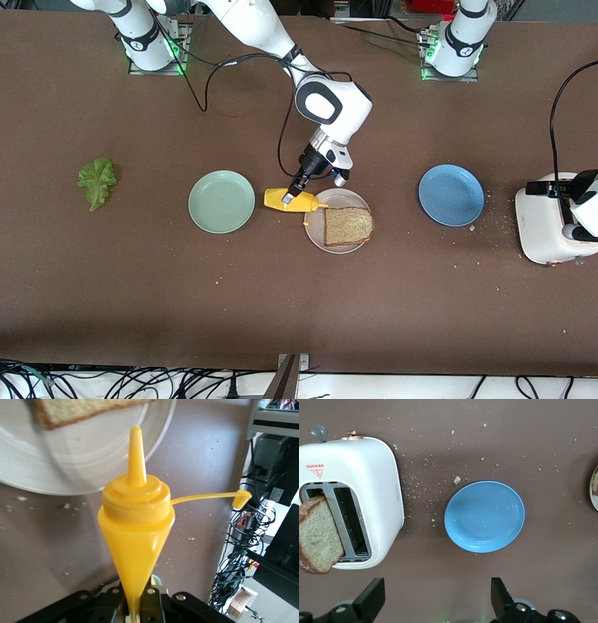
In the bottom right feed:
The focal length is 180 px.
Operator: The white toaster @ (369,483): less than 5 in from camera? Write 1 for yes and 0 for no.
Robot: 0
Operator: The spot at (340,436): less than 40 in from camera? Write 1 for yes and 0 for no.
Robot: 1
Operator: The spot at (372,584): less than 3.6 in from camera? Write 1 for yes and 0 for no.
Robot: 0
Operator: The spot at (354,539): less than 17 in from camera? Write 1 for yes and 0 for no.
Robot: 1
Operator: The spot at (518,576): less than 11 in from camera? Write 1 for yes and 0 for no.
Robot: 0
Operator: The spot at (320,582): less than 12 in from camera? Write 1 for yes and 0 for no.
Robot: 0
